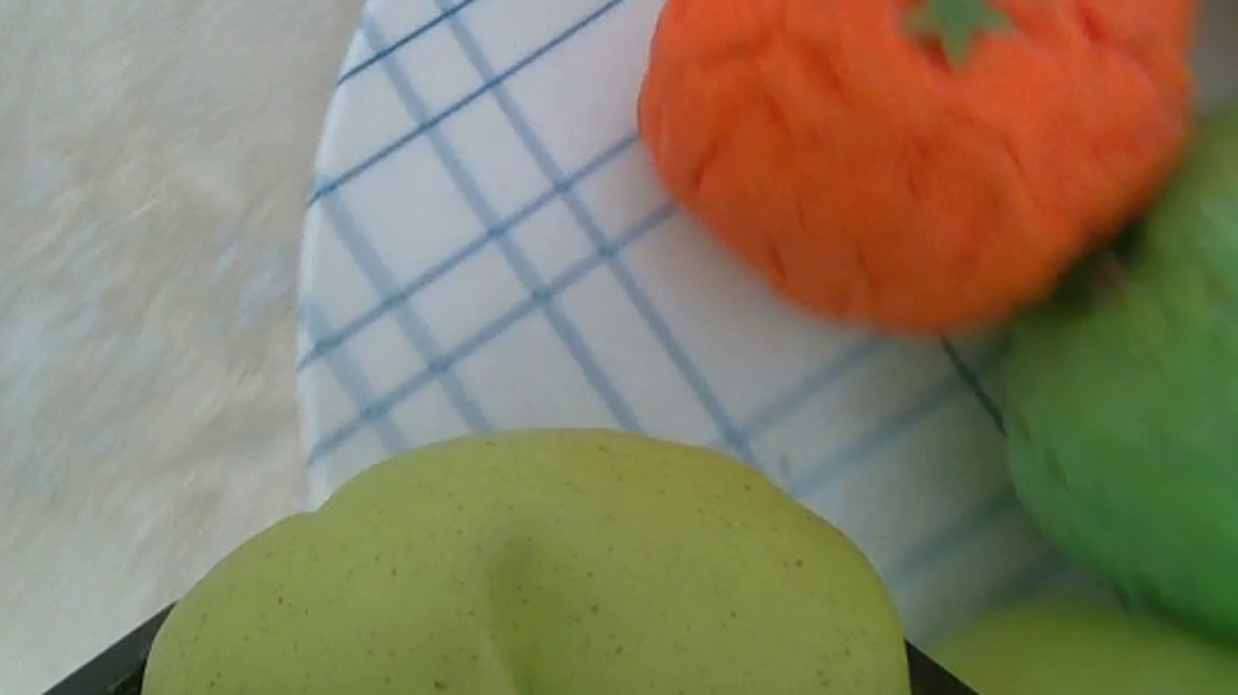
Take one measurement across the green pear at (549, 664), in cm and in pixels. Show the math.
True size ≈ 6.6 cm
Edge pixels: (148, 664), (906, 664)
Apparent size = 906 - 148 = 758 px
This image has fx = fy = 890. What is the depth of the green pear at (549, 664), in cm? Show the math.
Distance = focal length * true size / apparent size = 890 * 6.6 / 758 = 7.7 cm
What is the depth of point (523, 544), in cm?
7.7
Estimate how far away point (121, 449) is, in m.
0.148
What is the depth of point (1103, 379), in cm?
9.7
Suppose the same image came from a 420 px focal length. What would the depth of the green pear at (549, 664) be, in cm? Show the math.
Distance = focal length * true size / apparent size = 420 * 6.6 / 758 = 3.7 cm
